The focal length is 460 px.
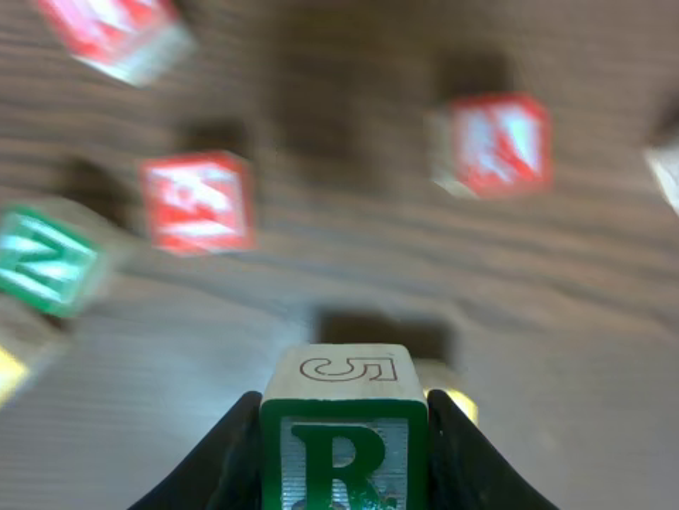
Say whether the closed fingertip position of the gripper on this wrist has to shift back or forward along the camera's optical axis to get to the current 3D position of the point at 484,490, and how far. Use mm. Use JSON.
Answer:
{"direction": "back", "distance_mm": 37}

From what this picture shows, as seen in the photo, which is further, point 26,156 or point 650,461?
point 650,461

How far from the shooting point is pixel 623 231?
0.651 feet

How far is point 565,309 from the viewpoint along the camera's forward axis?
203 mm

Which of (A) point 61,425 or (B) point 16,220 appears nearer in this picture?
(B) point 16,220

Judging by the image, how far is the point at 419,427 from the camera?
77 mm

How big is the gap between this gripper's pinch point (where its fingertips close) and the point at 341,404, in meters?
0.020

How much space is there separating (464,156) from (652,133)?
9.7cm

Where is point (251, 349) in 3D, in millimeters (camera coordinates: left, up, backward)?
(37, -40, -194)

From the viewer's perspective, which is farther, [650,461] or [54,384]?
[650,461]

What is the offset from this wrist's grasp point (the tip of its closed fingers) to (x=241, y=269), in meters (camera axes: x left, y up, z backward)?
(0.038, 0.028, -0.093)

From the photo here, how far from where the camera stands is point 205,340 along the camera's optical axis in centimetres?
19.2

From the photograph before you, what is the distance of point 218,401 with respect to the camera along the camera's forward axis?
0.647ft

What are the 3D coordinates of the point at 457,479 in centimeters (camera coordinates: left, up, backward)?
(-1.7, -3.2, -6.5)

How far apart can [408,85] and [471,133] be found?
40mm

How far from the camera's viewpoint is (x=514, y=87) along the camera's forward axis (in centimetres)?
18.4

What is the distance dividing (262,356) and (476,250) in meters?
0.101

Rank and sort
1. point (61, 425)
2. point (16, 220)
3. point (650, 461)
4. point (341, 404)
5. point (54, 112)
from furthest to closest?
point (650, 461) > point (61, 425) > point (54, 112) > point (16, 220) > point (341, 404)

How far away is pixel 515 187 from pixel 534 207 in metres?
0.012

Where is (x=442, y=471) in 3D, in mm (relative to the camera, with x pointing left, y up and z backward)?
(-16, -34, -73)

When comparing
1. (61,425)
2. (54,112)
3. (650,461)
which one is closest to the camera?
(54,112)

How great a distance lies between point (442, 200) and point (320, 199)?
0.050 m

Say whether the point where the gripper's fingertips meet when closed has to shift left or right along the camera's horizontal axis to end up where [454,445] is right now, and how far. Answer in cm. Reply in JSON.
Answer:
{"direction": "right", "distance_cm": 1.9}

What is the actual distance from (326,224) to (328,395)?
11.5cm

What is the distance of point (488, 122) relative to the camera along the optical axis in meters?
0.156

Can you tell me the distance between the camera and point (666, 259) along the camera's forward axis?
202 millimetres

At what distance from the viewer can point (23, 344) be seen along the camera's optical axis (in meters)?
0.166
